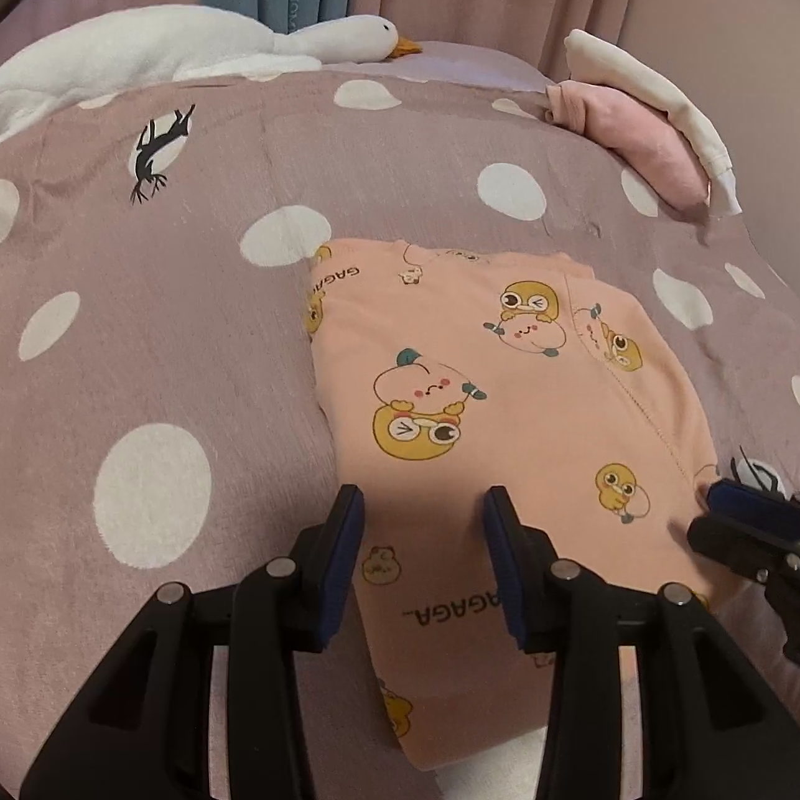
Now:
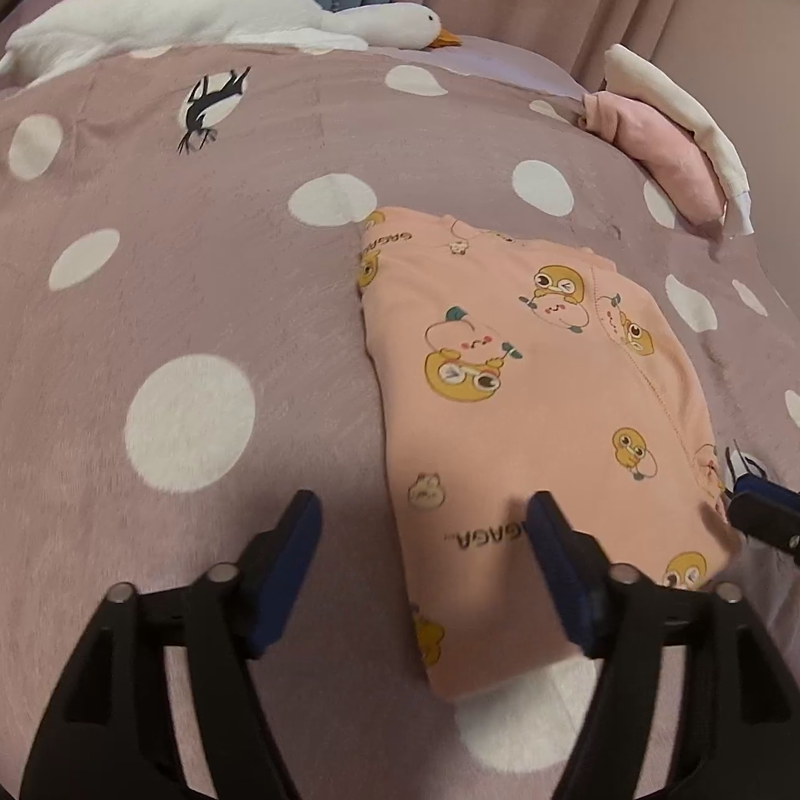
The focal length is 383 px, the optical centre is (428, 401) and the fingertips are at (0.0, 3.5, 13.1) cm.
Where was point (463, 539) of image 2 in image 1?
[422, 615]
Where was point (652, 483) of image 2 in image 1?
[643, 524]
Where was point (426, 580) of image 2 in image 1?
[388, 654]
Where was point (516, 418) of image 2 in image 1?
[479, 472]
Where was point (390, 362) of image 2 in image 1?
[337, 421]
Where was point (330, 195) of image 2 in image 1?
[282, 230]
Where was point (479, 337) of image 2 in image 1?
[435, 381]
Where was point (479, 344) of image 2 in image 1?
[435, 389]
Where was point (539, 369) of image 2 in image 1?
[508, 407]
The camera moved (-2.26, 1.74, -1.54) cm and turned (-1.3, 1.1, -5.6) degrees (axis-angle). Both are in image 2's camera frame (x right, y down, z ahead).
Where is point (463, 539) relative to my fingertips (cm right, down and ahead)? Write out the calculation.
Match in image 1: (422, 615)
Lens distortion: large, but it has little effect on this depth
Corrected for the turn = (422, 615) rotated by (1.3, -1.1, 5.6) degrees = (395, 602)
Disparity in x = 395 - 463 = -68 px
Pixels from centre = 395 - 428 = -33 px
Depth = (focal length · move right - pixels from centre · move ahead) / disparity = (383 · (-2.26) - (-33) · (-1.54)) / (-68) = (-865.58 - 50.82) / (-68) = -916.4 / (-68) = 13.5 cm
Right of the camera ≈ 1.3 cm
Down from the camera ≈ 5.1 cm
From the fingertips = (right, down, depth) - fingertips = (1.3, 5.1, 13.5) - (0.0, 3.5, 13.1) = (1.3, 1.6, 0.4) cm
Is that point where the fingertips would close? maybe
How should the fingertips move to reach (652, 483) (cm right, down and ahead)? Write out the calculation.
Match in image 1: (643, 524)
Lens distortion: too large to triangulate
Depth ≈ 15.3 cm
Right of the camera ≈ 10.4 cm
Down from the camera ≈ 3.8 cm
From the fingertips = (right, down, depth) - fingertips = (10.4, 3.8, 15.3) - (0.0, 3.5, 13.1) = (10.4, 0.3, 2.2) cm
Is that point where the fingertips would close? no
